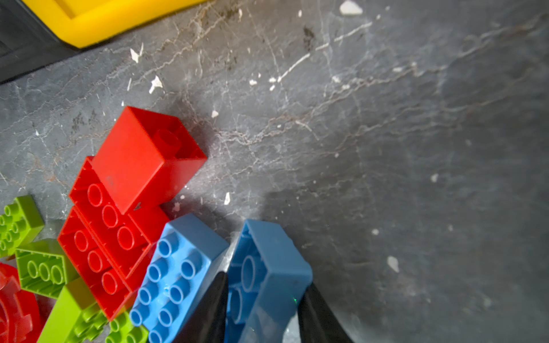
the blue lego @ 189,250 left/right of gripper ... Left
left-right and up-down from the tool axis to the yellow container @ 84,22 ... Left by 78 millimeters, up by 105 millimeters
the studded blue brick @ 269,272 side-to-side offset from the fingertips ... Right by 3 millimeters
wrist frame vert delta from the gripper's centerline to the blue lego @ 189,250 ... Up by 10 millimeters
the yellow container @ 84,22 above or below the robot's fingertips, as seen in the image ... Above
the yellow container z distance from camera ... 86 millimeters
